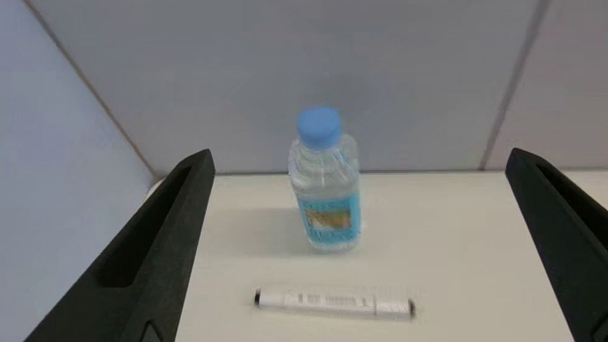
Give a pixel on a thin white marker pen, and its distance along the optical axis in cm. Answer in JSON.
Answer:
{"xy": [333, 302], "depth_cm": 37.8}

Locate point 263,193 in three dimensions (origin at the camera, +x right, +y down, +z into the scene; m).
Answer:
(-0.048, 0.027, 0.482)

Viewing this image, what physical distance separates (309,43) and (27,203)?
0.881 ft

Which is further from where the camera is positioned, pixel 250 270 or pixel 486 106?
pixel 250 270

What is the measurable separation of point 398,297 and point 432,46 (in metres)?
0.236

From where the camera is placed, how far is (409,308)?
36.4 centimetres

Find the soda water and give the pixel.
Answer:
(325, 183)

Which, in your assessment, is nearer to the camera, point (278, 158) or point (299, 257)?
point (299, 257)

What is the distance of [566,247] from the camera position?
0.085 metres

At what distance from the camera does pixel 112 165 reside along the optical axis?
0.446m

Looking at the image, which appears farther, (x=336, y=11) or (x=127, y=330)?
(x=336, y=11)

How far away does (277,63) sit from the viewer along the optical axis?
36.3 centimetres

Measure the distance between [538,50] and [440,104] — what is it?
9.6 cm

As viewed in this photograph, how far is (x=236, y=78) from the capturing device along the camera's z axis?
0.383m

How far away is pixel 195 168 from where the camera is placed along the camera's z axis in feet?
0.360

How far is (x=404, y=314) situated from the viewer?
36.3 cm

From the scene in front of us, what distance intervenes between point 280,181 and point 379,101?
0.546 feet

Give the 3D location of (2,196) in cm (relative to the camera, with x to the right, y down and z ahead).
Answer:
(-23.1, 2.0, 31.9)

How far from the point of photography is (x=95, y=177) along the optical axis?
41.7cm
